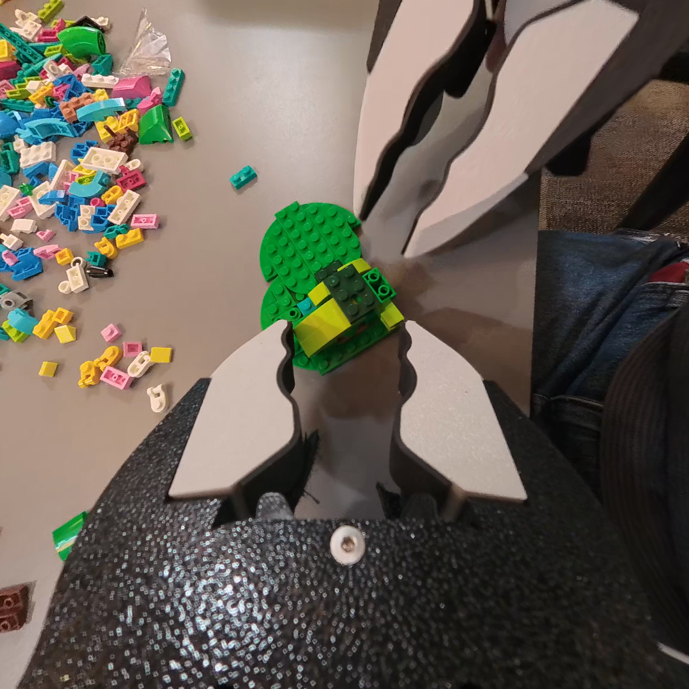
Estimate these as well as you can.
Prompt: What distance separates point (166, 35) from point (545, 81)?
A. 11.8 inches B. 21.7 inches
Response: A

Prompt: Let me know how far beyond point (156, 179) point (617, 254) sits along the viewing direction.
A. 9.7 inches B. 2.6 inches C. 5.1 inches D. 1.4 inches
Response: B

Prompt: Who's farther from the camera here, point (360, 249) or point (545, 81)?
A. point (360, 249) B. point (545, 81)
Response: A

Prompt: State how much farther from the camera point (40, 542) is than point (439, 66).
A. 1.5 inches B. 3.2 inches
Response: A

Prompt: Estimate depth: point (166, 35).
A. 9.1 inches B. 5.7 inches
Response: A

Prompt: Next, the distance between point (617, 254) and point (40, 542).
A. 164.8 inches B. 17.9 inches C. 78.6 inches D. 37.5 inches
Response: B

